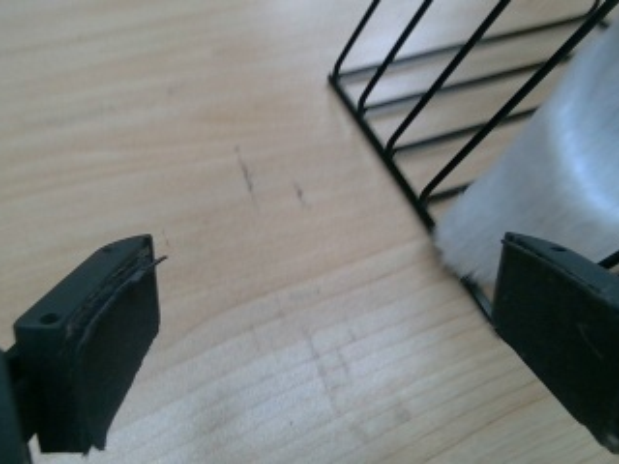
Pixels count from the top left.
State how much farther from the camera pixel <120, 155> is than pixel <271, 281>. Answer: roughly 3.0 cm
State how much farther from the camera pixel <279, 256> is than pixel <318, 428>. Answer: roughly 3.4 cm
State how much farther from the camera pixel <486, 161> is than the dish at <577, 145>. Answer: roughly 7.9 cm
What's the depth of pixel <329, 327> in this frame? Answer: roughly 16.7 cm
I'd like to know the distance between pixel <120, 155> and pixel <486, 161>. Answer: roughly 18.4 cm
distance from camera to pixel <411, 304>? Answer: roughly 17.4 cm
